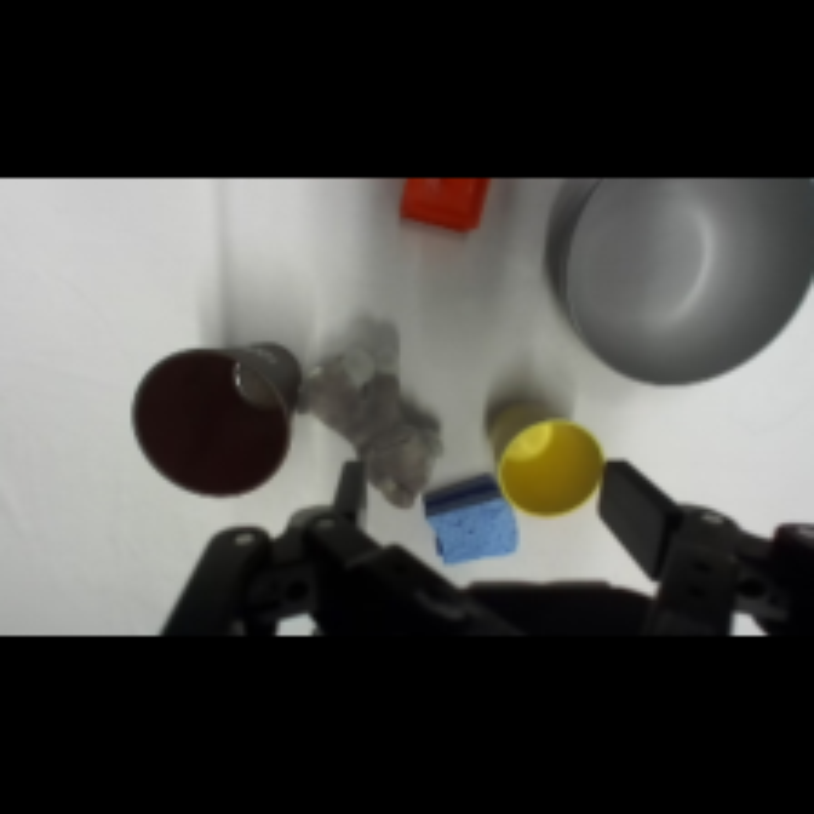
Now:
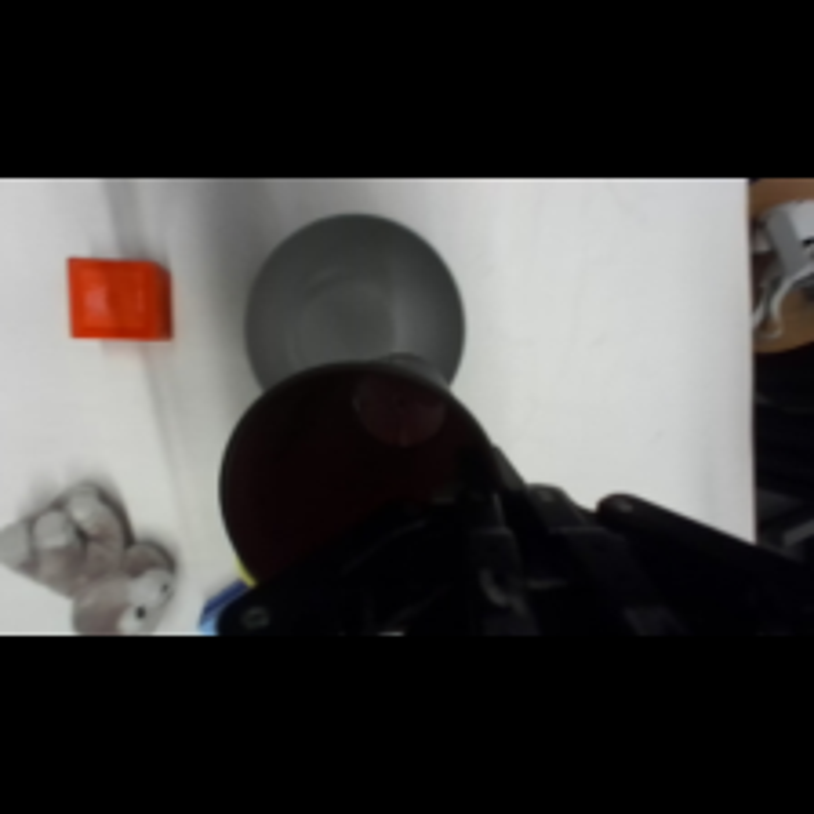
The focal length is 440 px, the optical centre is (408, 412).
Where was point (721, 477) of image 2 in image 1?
out of view
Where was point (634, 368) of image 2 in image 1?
out of view
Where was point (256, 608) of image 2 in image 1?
on the gripper
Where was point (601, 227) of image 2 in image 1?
out of view
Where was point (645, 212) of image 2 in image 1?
out of view
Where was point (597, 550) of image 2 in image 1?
on the gripper
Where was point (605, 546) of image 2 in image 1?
on the gripper
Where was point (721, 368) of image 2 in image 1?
out of view
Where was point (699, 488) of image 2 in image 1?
out of view
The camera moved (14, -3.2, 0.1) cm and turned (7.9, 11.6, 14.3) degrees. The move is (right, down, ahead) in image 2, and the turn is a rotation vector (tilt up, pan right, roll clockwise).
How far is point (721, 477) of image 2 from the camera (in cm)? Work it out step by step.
Match in image 1: out of view, so can't triangulate
Depth ≈ 54.9 cm
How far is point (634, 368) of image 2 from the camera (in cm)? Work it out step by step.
Match in image 1: out of view, so can't triangulate
Depth ≈ 48.9 cm
